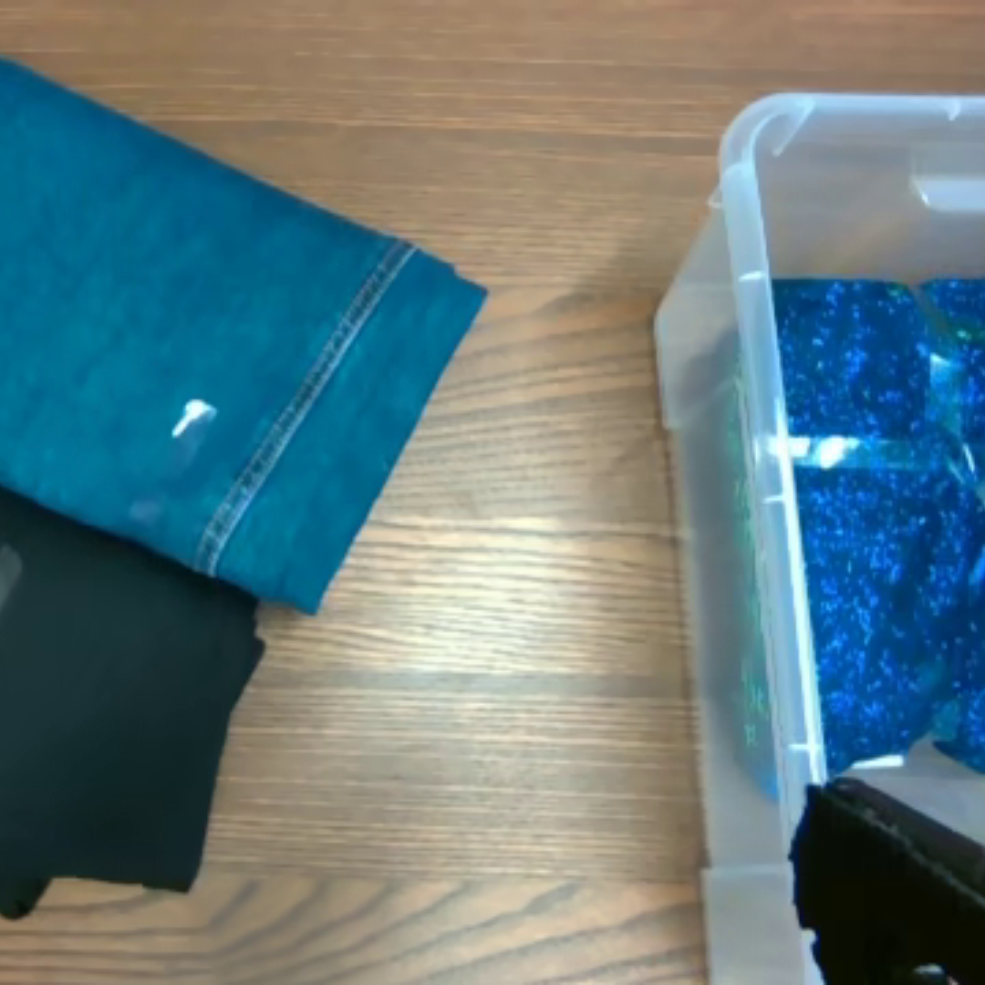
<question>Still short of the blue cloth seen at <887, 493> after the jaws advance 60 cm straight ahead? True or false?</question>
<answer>false</answer>
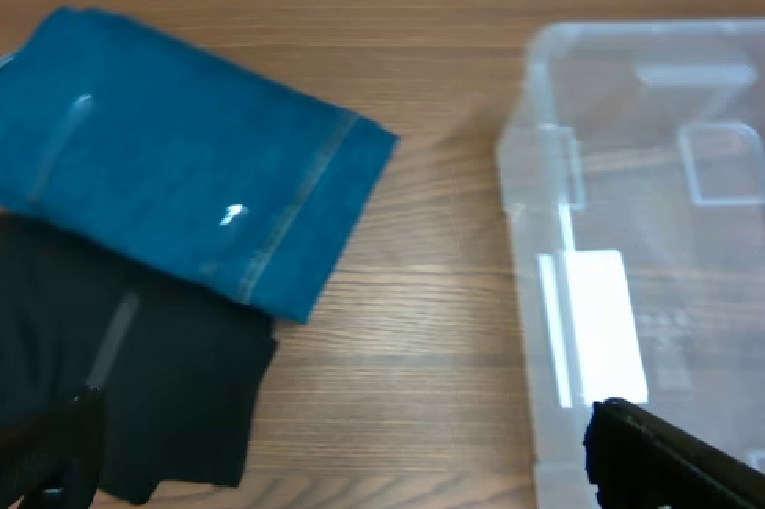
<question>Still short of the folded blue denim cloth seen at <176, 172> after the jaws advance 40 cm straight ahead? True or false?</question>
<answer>false</answer>
